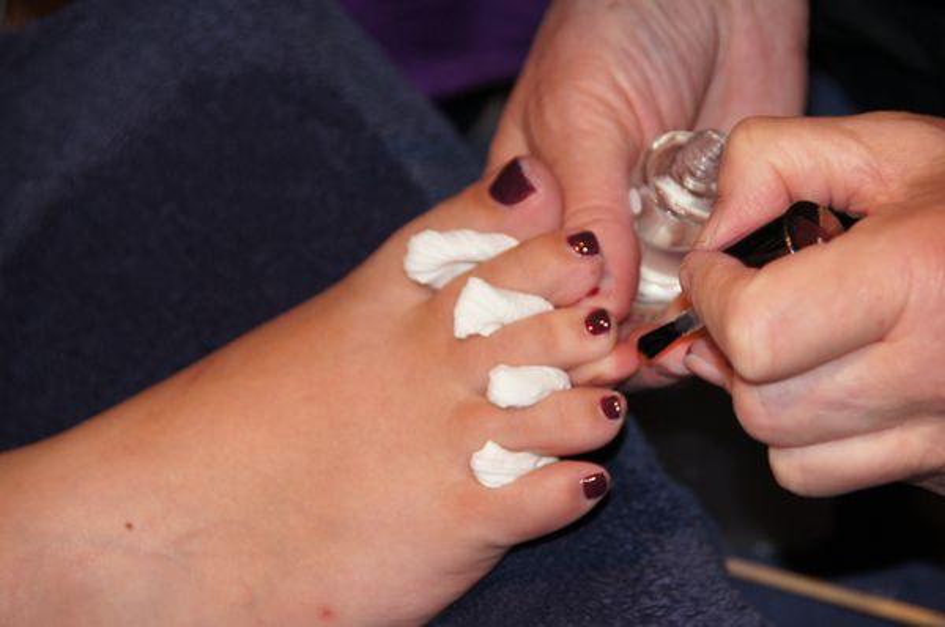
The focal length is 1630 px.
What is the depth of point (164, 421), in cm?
44.5
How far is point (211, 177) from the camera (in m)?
0.465
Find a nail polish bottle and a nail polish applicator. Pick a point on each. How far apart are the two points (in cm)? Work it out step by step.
Nail polish bottle: pixel (671, 211), depth ~ 41.6 cm
Nail polish applicator: pixel (756, 255), depth ~ 35.1 cm
Offset across the image ~ 1.7 cm
Depth offset = 41.6 - 35.1 = 6.5 cm
Total distance = sqrt(offset across the image**2 + depth offset**2) = sqrt(1.7**2 + 6.5**2) = 6.7 cm
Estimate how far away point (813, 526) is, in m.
0.575
